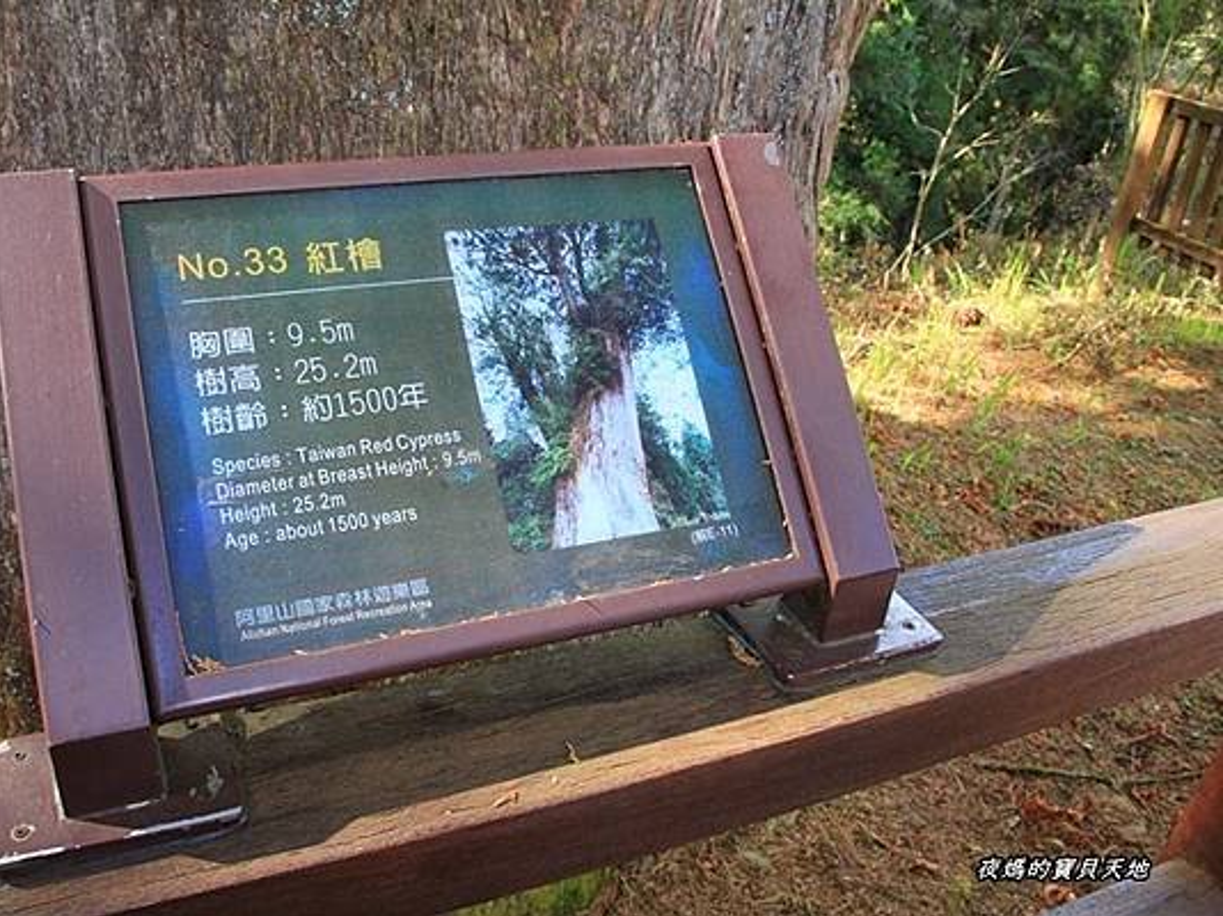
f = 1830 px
Query: Straight-line distance, the photograph of tree on sign seen at (585, 383) to the sign panel seen at (436, 404)?
Result: 9.8 centimeters.
Query: Quick check: how far is the metal bracket seen at (129, 827) from the brown metal sign frame seen at (122, 514)?
Result: 18.0 centimeters.
Query: Give me the range from the camera to the sign panel seen at (436, 404).
Result: 108.6 centimeters.
Query: Give the depth of the brown metal sign frame seen at (122, 514) relative to the camera.
Result: 101.0 centimeters.
Query: How far away does the metal bracket seen at (129, 827) sit from the point where this was shot?
Result: 103.3 centimeters.
